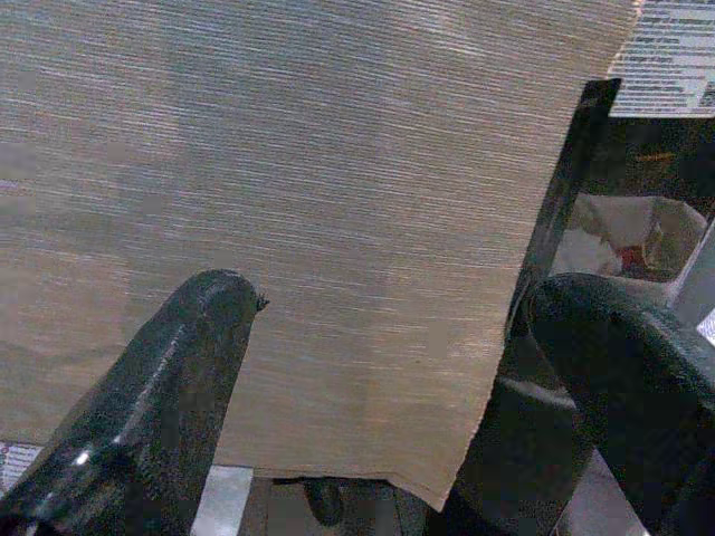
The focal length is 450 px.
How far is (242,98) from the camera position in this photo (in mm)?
177

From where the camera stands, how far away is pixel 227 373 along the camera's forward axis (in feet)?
0.28

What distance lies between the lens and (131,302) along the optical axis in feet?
0.72

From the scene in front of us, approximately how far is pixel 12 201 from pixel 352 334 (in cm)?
16.8

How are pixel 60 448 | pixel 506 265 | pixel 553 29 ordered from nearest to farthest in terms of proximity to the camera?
1. pixel 60 448
2. pixel 553 29
3. pixel 506 265

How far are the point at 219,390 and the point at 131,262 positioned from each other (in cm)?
15.6

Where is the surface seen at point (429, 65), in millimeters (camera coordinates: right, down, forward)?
(30, -78, 174)

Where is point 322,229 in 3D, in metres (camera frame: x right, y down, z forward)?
(-0.015, -0.015, 0.205)

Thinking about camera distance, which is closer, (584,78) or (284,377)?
(584,78)

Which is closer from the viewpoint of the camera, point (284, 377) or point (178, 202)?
point (178, 202)

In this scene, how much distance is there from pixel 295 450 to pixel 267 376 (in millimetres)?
61

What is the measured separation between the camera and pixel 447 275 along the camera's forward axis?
22.0cm

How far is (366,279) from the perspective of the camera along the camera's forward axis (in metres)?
0.22

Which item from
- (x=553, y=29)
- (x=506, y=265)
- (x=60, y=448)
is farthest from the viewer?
(x=506, y=265)

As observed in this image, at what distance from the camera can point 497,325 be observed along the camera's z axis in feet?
0.79

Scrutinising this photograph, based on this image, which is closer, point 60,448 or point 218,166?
point 60,448

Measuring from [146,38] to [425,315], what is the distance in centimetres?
17.3

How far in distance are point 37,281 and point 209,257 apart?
87 millimetres

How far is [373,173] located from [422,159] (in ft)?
0.07

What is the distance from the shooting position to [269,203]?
19.8 cm

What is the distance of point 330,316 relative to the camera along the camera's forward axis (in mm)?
229

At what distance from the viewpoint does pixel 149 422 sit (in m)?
0.06

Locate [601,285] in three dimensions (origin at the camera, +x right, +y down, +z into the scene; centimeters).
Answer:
(4.7, 0.4, 8.4)
